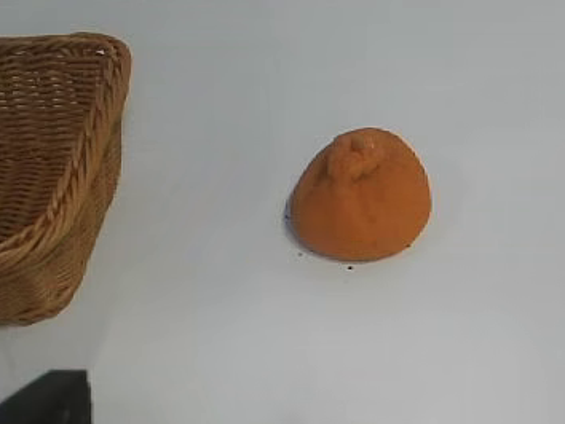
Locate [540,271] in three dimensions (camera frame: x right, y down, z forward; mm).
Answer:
(147, 34, 455)

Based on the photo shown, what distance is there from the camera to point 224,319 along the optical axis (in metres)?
0.46

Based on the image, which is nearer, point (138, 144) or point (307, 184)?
point (307, 184)

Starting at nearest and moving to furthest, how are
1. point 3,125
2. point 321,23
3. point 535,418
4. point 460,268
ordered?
point 535,418 → point 460,268 → point 3,125 → point 321,23

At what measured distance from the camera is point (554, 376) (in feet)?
1.33

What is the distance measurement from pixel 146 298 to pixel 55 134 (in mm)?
149

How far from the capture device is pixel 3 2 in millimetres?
736

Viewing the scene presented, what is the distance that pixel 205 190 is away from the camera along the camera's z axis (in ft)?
1.76

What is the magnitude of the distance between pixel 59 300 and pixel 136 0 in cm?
33.8

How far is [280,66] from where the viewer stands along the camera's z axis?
0.63 m

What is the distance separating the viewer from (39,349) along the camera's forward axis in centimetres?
46.1

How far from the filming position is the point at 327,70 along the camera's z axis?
616 mm

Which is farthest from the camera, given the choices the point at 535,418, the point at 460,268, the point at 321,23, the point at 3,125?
the point at 321,23

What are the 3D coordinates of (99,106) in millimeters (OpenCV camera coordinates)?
(-104, -61, 485)

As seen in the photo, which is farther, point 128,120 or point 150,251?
point 128,120

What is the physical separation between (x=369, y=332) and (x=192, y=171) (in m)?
0.18

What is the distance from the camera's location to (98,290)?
48.7cm

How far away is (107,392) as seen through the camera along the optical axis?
436 millimetres

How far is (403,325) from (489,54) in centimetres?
26.1

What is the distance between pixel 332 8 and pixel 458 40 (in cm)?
11.4

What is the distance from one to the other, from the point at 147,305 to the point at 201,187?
9.7cm

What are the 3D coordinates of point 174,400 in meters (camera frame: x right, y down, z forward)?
(-0.055, 0.097, 0.426)

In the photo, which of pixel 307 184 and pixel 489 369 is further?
pixel 307 184
